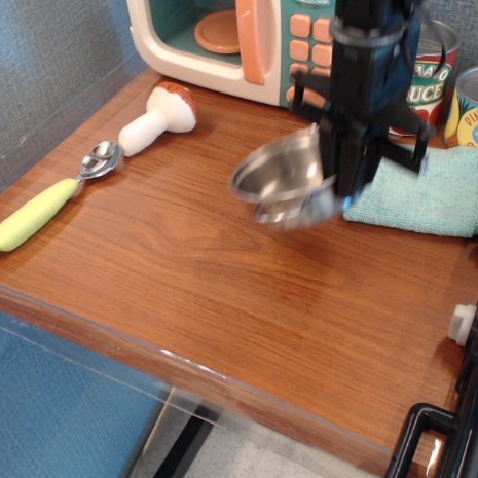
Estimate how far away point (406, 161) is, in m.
0.362
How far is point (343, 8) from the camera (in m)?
0.330
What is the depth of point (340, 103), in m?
0.366
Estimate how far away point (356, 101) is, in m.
0.357
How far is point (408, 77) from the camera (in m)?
0.374
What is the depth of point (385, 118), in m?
0.354
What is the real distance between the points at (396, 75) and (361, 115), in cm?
3.1
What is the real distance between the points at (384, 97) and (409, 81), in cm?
2.5
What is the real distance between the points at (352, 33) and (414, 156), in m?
0.078
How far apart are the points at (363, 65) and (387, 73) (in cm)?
2.0
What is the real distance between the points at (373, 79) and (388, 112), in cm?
2.3
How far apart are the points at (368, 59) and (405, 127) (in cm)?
4.3
